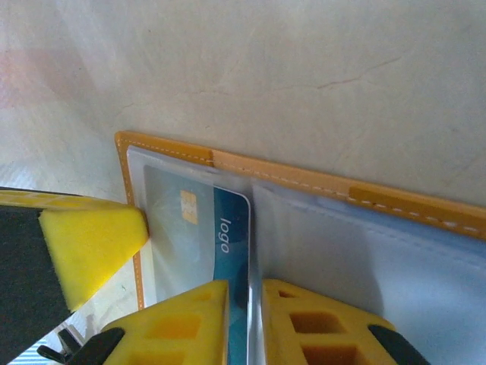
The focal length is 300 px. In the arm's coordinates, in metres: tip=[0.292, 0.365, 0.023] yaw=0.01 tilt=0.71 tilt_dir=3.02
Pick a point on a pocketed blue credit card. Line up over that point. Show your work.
Pocketed blue credit card: pixel (199, 229)
Spot straight below the gripper: (252, 289)
Offset right in the picture ≈ -0.023 m
Offset up in the picture ≈ 0.013 m
Picture right, in the arm's axes = (cos(yaw), sin(yaw)) = (cos(0.01), sin(0.01)) = (1.000, 0.010)
Picture up, in the arm's axes = (-sin(yaw), cos(yaw)) = (-0.010, 1.000)
Move = offset right × picture right + offset up × picture up = -0.023 × (1.000, 0.010) + 0.013 × (-0.010, 1.000) = (-0.023, 0.013) m
Goal = tip + move = (0.292, 0.365) + (-0.023, 0.013) = (0.269, 0.378) m
Length of the move = √((-0.023)² + 0.013²) = 0.026 m
Lined up before the move (within 0.02 m)? 0.026 ≥ 0.02, so no
